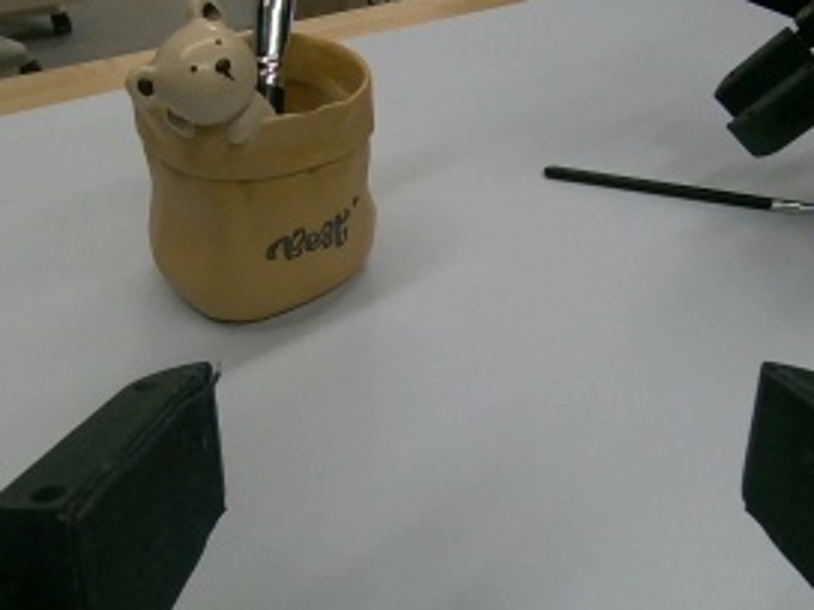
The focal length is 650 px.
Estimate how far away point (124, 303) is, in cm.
24.6
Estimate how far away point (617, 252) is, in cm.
29.1
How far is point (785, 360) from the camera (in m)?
0.249
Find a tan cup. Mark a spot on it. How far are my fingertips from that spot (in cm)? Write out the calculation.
Where the fingertips would meet: at (472, 400), depth ≈ 11.4 cm
Tan cup: at (264, 210), depth ≈ 21.0 cm
Ahead = object depth − fingertip depth = 21.0 − 11.4 = 9.6 cm
Right of the fingertips ≈ -5.9 cm
Down from the fingertips ≈ -5.5 cm
Total distance = √(ahead² + right² + down²) = √(9.6² + (-5.9)² + (-5.5)²) = 12.5 cm
